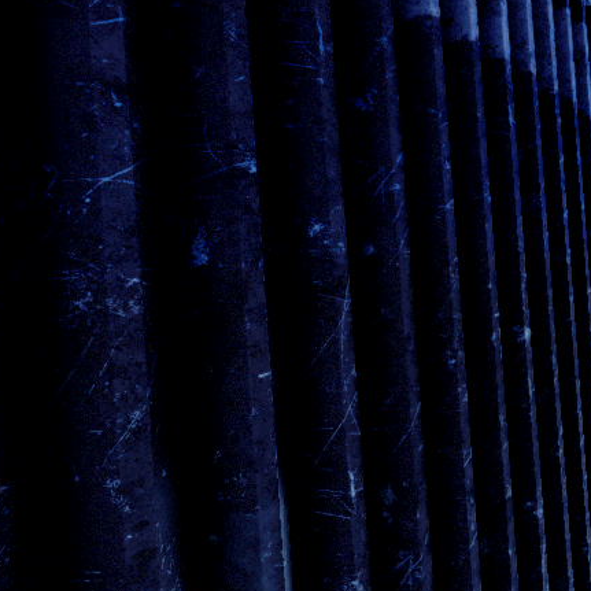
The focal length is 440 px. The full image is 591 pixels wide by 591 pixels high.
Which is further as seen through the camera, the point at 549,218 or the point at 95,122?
the point at 549,218

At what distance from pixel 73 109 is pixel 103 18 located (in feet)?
0.98

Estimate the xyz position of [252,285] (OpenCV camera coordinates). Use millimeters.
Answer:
(-168, -41, 1654)

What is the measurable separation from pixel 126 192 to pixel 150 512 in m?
1.00

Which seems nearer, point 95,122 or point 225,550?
point 95,122

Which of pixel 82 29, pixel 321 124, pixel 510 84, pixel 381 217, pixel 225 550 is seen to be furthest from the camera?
pixel 510 84

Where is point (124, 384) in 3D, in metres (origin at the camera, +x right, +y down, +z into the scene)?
(-0.53, 0.27, 1.32)

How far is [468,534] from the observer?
2.74 meters

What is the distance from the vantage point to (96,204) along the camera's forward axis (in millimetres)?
1267

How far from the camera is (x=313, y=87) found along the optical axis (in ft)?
6.27

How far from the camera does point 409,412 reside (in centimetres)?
234

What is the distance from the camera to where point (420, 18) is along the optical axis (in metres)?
2.55

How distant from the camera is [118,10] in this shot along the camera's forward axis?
1.29 meters

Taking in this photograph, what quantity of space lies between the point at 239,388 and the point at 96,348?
554 mm

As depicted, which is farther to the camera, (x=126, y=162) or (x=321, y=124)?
(x=321, y=124)

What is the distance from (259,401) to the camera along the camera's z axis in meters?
1.68

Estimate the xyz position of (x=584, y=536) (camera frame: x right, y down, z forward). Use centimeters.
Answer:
(250, 209, 415)

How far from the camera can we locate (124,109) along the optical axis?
131 cm

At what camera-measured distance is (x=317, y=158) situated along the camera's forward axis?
1931 mm

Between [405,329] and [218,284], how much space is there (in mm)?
1123

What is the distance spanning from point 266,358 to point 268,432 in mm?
280

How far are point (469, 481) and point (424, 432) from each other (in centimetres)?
41

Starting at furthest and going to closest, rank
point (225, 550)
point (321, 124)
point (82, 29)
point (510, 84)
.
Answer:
1. point (510, 84)
2. point (321, 124)
3. point (225, 550)
4. point (82, 29)
